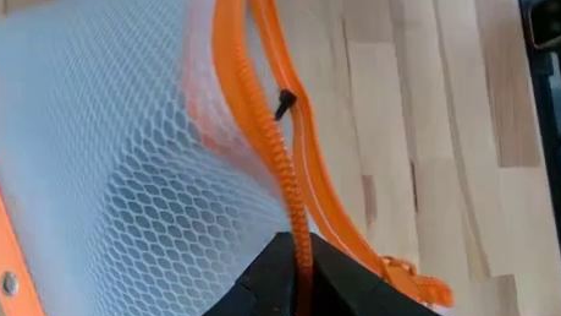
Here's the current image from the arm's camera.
What's the range from the camera to the spot at pixel (506, 71)? A rough figure will do.
38 centimetres
From where this photo was taken, how far away is the spot at pixel (368, 272)? A rough figure will do.
8 centimetres
Camera-to-spot at pixel (295, 56) range? A rough figure will do.
32 centimetres
The spot at pixel (545, 206) from the spot at pixel (295, 56), distance? A rough figure will do.
26 centimetres
From the camera, how far is the spot at pixel (517, 96)? A rough figure will do.
38 centimetres
Judge whether the spot at pixel (545, 206) lies more than 50 centimetres away from the camera. (Y/N)
N
Compute the norm of the vector from the spot at pixel (517, 96) to the spot at pixel (368, 272). A rough figure will do.
37 centimetres
